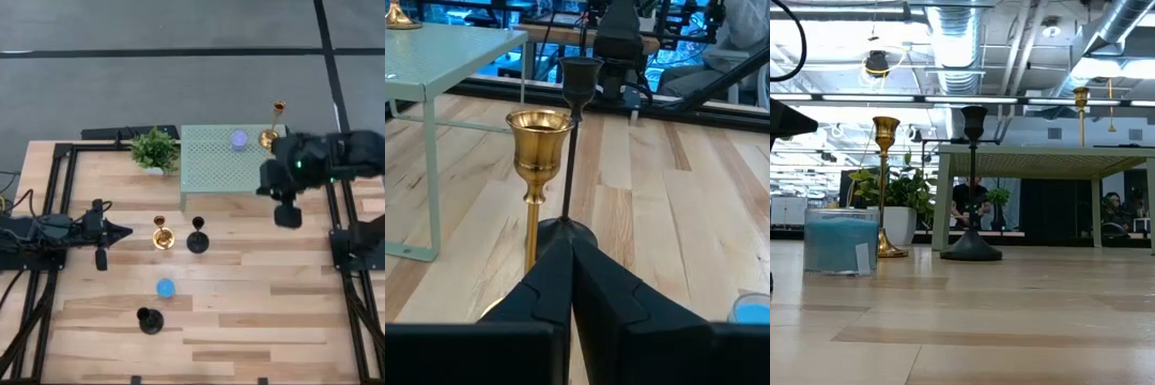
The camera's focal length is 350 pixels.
remaining TCP advance to the gold holder located at 540,150?
Around 0.066 m to go.
What horizontal-and-vertical displacement aligns the gripper with the gold holder located at 540,150?
0.010 m left and 0.020 m up should do it.
